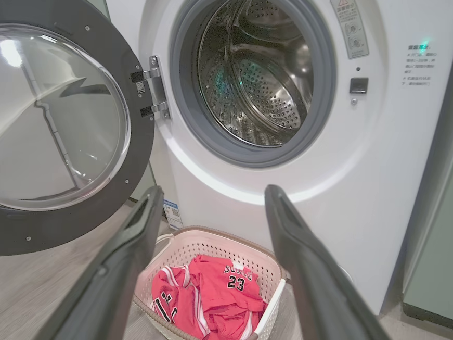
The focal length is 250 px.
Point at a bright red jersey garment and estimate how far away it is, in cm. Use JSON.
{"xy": [234, 305], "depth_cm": 52.7}
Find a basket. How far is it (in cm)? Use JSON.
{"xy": [194, 240], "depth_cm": 66.5}
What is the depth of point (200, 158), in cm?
63.3
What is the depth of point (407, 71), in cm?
30.7
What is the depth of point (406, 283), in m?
0.462
